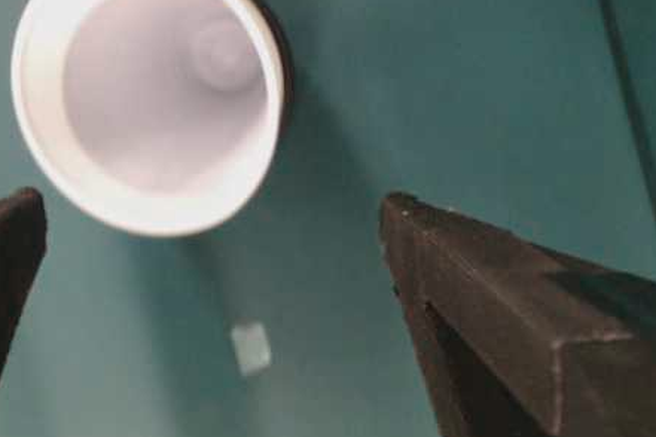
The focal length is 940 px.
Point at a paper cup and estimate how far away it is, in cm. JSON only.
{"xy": [146, 86], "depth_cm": 30.2}
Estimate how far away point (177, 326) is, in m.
0.347
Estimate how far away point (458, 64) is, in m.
0.331
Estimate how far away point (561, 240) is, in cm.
33.4
